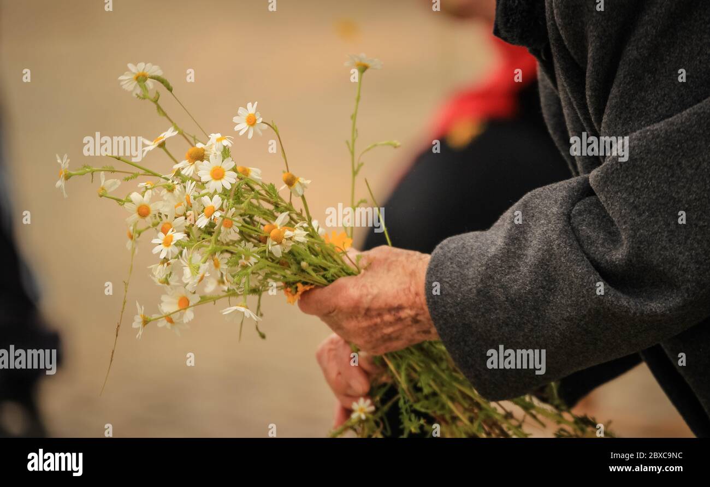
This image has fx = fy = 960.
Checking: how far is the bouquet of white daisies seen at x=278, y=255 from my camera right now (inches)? about 27.4 inches
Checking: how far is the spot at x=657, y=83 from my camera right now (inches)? about 26.3 inches
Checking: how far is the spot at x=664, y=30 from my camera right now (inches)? about 26.1 inches
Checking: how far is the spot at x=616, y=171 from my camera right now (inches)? about 26.0 inches
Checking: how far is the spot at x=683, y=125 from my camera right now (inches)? about 25.5 inches
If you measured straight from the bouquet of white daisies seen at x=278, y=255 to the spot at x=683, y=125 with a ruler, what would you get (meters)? about 0.293 meters
